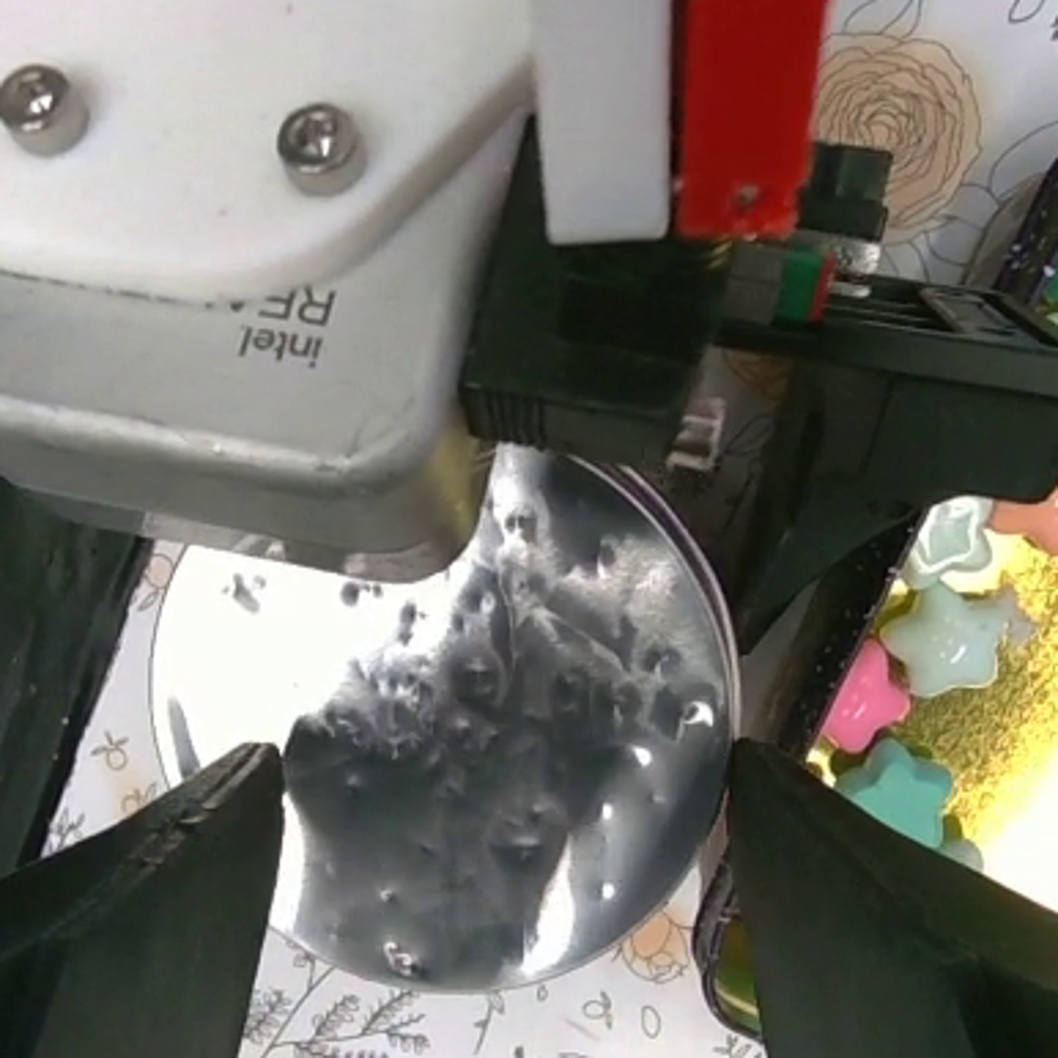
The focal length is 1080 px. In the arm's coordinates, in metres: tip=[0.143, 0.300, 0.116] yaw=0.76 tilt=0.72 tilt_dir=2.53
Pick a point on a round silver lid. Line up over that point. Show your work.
Round silver lid: at (502, 727)
Going straight down, the gripper lands at: (503, 766)
Error right in the picture ≈ 0.001 m
Error up in the picture ≈ 0.005 m
Picture right, in the arm's axes = (cos(yaw), sin(yaw)) = (cos(0.76), sin(0.76)) = (0.725, 0.689)
Picture up, in the arm's axes = (-sin(yaw), cos(yaw)) = (-0.689, 0.725)
Move = error right × picture right + error up × picture up = 0.001 × (0.725, 0.689) + 0.005 × (-0.689, 0.725) = (-0.003, 0.004) m
Goal = tip + move = (0.143, 0.300) + (-0.003, 0.004) = (0.140, 0.304) m
Distance to move = √((-0.003)² + 0.004²) = 0.005 m
Already lined up (within 0.02 m)? 0.005 < 0.02, so yes
